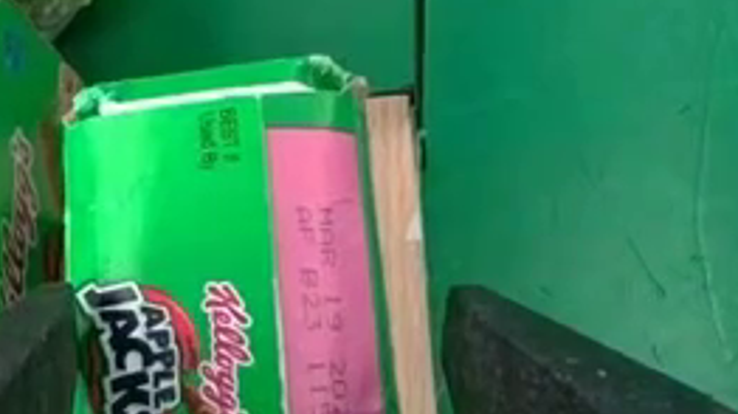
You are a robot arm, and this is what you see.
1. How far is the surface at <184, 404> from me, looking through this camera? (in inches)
Depth: 3.9 inches.
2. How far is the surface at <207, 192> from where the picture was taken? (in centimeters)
It's 10.4 centimeters away.
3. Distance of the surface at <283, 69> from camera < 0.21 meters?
Yes
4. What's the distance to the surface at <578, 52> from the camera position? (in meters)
0.292 meters or so.
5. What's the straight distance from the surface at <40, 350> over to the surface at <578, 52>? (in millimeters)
My estimate is 237 millimeters.
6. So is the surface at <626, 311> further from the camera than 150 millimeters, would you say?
Yes
